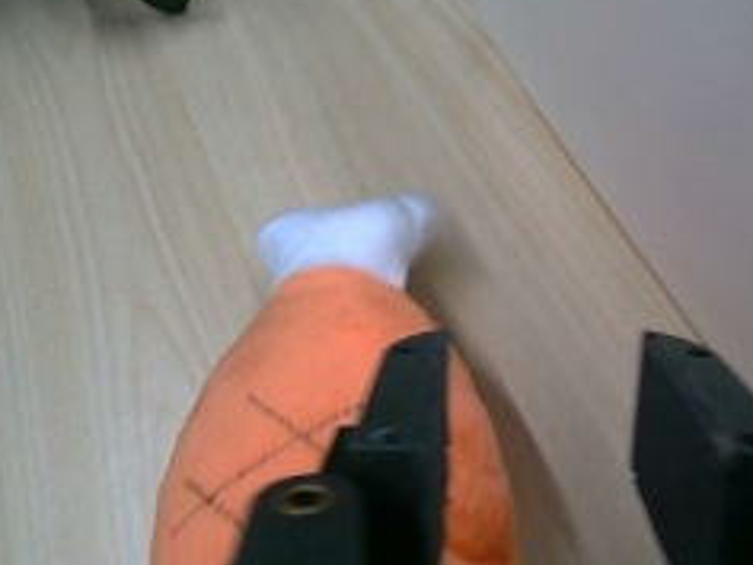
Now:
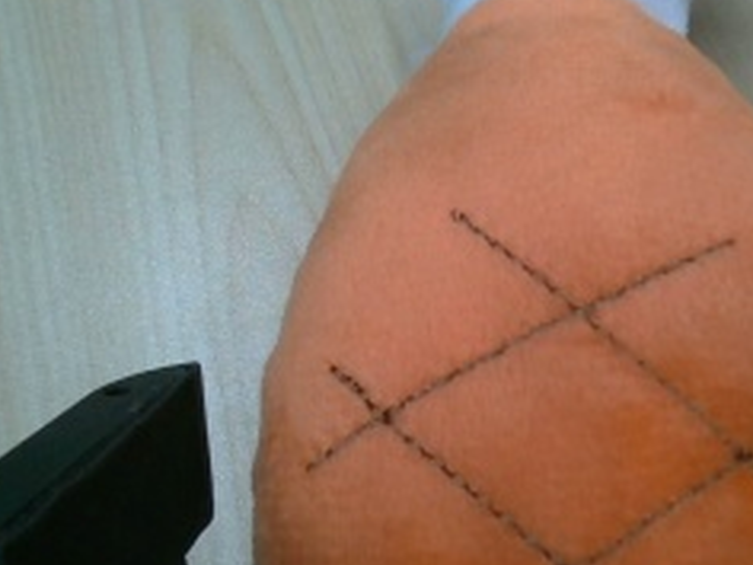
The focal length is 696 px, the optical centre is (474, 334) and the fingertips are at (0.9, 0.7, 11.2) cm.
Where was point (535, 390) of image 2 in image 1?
[278, 475]
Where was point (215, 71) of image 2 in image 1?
[147, 329]
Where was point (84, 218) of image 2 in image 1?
[62, 430]
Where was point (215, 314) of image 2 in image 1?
[144, 481]
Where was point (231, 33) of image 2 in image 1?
[158, 304]
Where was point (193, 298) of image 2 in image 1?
[130, 472]
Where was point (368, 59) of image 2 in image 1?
[243, 311]
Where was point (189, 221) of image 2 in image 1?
[130, 424]
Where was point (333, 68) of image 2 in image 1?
[222, 319]
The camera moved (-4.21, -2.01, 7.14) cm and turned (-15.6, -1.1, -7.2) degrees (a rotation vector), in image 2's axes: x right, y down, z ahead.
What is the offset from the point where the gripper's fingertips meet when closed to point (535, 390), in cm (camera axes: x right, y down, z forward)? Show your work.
Same point in image 1: (278, 475)
Lens distortion: small
Without the rotation = (278, 475) rotated by (15.6, 1.1, 7.2) degrees = (291, 259)
Shift in x = 291 - 535 = -244 px
Pixels from centre = 291 - 474 = -183 px
Depth = (focal length · move right - pixels from centre · move ahead) / shift = (696 · (-4.21) - (-183) · 7.14) / (-244) = (-2930.16 - (-1306.62)) / (-244) = -1623.54 / (-244) = 6.7 cm
Right of the camera = (x - centre x) · depth / focal length = (535 - 474) · 6.7 / 696 = 0.6 cm
Down from the camera = (y - centre y) · depth / focal length = (390 - 334) · 6.7 / 696 = 0.5 cm
Offset = (right, down, depth) - fingertips = (0.6, 0.5, 6.7) - (0.9, 0.7, 11.2) = (-0.3, -0.2, -4.5) cm
Would the fingertips close on that exact spot? maybe
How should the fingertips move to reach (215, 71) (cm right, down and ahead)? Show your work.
Same point in image 1: (147, 329)
Lens distortion: small
Without the rotation = (147, 329) rotated by (15.6, 1.1, 7.2) degrees = (163, 93)
Shift in x = 163 - 215 = -52 px
Pixels from centre = 163 - 474 = -311 px
Depth = (focal length · move right - pixels from centre · move ahead) / shift = (696 · (-4.21) - (-311) · 7.14) / (-52) = (-2930.16 - (-2220.54)) / (-52) = -709.62 / (-52) = 13.6 cm
Right of the camera = (x - centre x) · depth / focal length = (215 - 474) · 13.6 / 696 = -5.1 cm
Down from the camera = (y - centre y) · depth / focal length = (71 - 334) · 13.6 / 696 = -5.1 cm
Offset = (right, down, depth) - fingertips = (-5.1, -5.1, 13.6) - (0.9, 0.7, 11.2) = (-6.0, -5.8, 2.4) cm
Would the fingertips close on that exact spot? no
